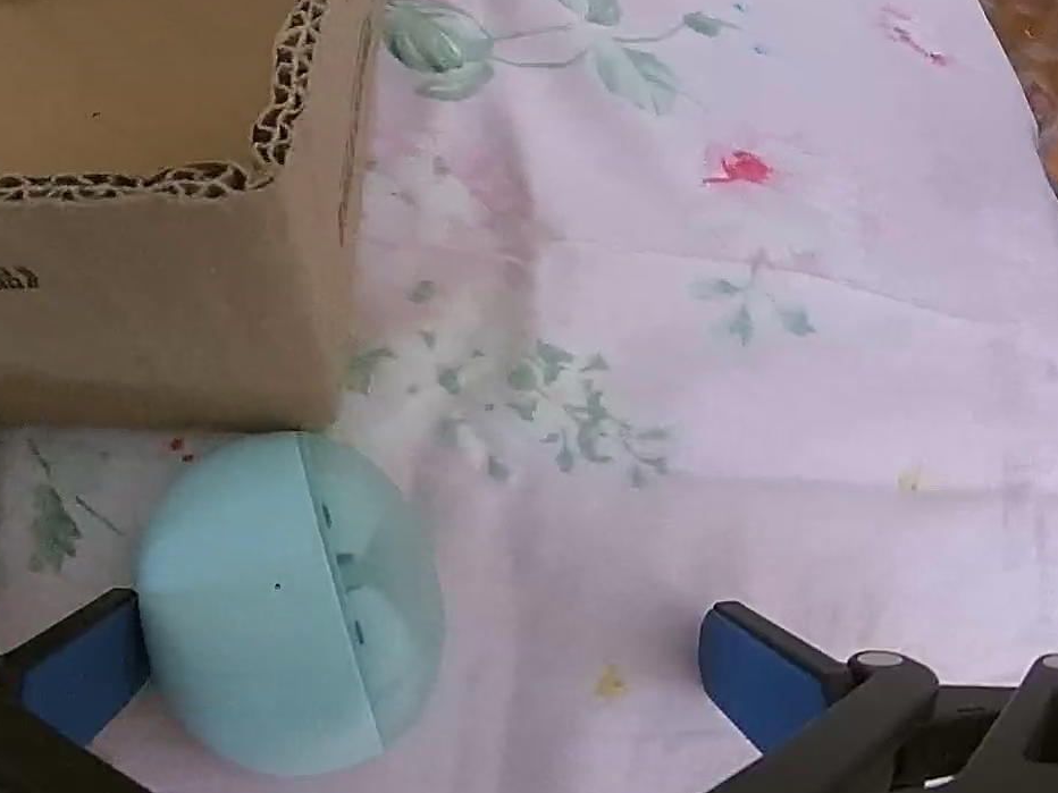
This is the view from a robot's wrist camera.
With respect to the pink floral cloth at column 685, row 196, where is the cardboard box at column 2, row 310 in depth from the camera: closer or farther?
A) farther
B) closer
B
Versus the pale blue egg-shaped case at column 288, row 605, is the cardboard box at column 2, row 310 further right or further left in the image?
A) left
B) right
A
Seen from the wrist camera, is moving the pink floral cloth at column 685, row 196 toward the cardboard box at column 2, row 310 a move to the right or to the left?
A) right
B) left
B
